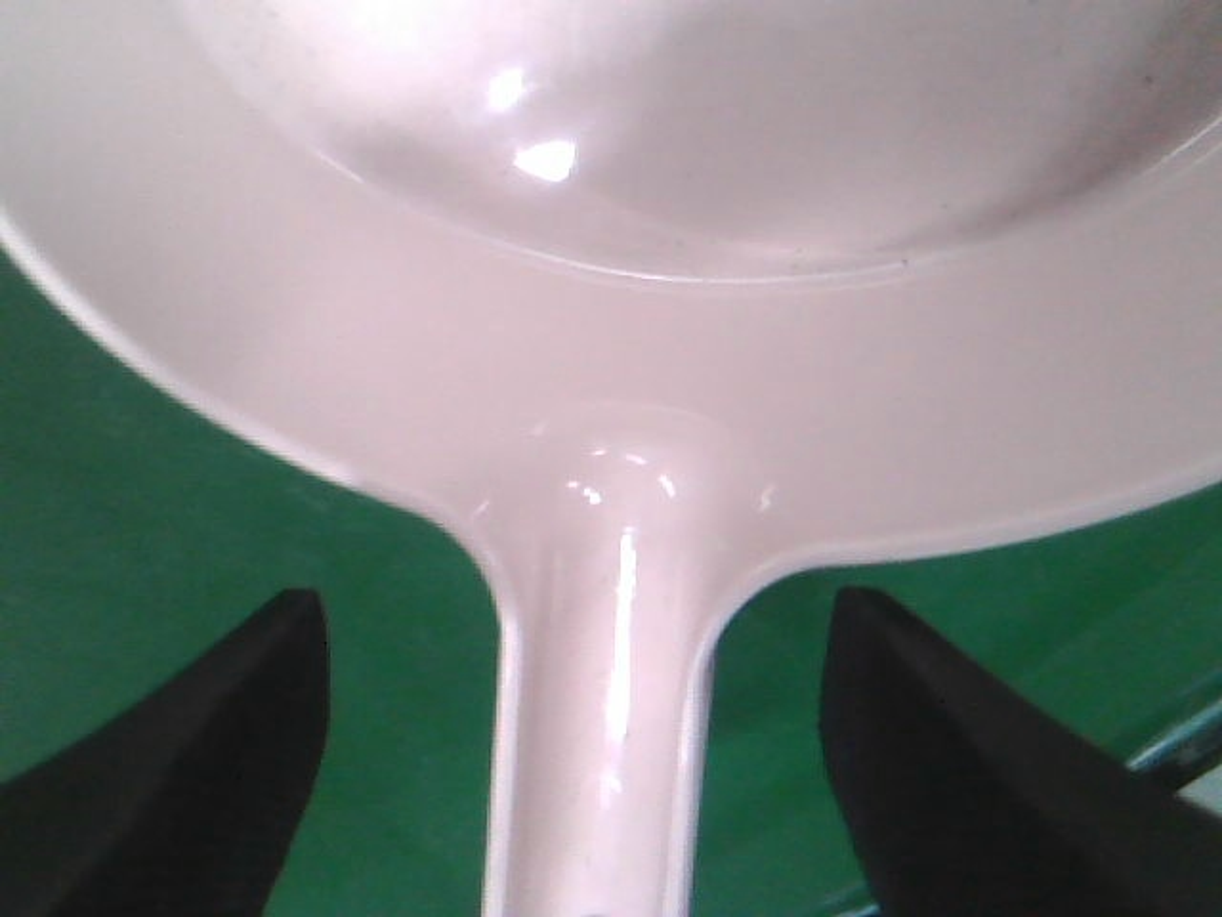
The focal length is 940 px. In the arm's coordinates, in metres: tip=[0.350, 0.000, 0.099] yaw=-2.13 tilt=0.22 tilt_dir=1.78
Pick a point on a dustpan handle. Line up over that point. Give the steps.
Dustpan handle: at (602, 726)
Going straight down, the gripper lands at: (591, 621)
Error right in the picture ≈ 0.002 m
Error up in the picture ≈ -0.015 m
Picture right, in the arm's axes = (cos(yaw), sin(yaw)) = (cos(-2.13), sin(-2.13)) = (-0.531, -0.848)
Picture up, in the arm's axes = (-sin(yaw), cos(yaw)) = (0.848, -0.531)
Move = error right × picture right + error up × picture up = 0.002 × (-0.531, -0.848) + (-0.015) × (0.848, -0.531) = (-0.014, 0.006) m
Goal = tip + move = (0.350, 0.000) + (-0.014, 0.006) = (0.336, 0.006) m
Length of the move = √((-0.014)² + 0.006²) = 0.015 m
Lined up before the move (within 0.02 m)? 0.015 < 0.02, so yes
